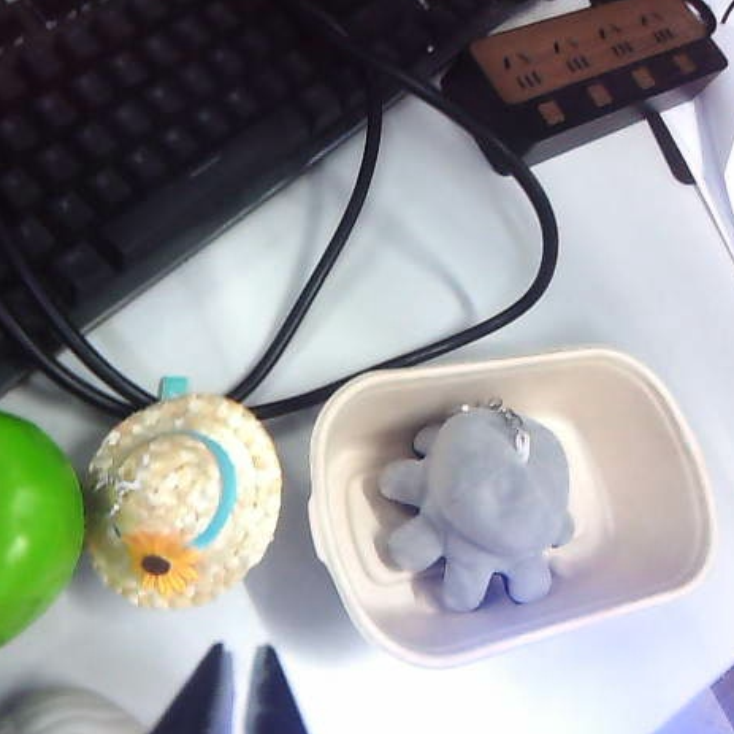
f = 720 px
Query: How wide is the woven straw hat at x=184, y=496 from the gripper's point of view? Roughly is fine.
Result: 6 cm
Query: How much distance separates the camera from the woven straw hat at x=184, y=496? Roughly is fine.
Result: 23 cm
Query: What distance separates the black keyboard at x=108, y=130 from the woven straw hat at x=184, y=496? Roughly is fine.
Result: 16 cm
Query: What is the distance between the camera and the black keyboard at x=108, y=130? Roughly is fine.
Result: 30 cm
